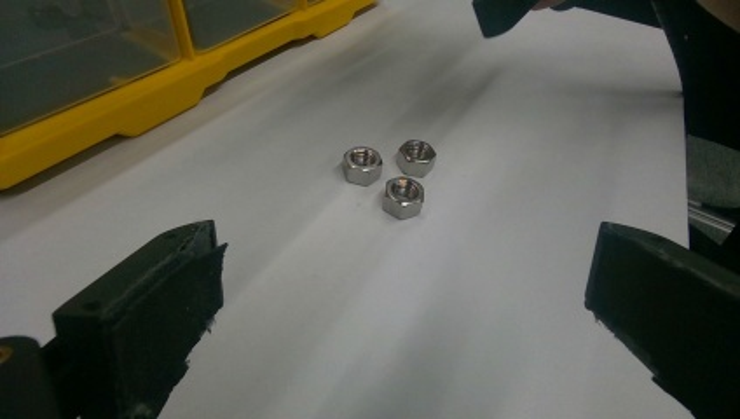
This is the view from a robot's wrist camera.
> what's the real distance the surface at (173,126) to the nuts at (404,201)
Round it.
16 centimetres
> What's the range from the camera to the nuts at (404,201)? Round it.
20 centimetres
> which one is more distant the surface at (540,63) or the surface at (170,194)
the surface at (540,63)
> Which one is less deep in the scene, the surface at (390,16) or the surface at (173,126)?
the surface at (173,126)
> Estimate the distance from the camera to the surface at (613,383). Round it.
15 centimetres
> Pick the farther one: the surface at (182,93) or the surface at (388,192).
the surface at (182,93)
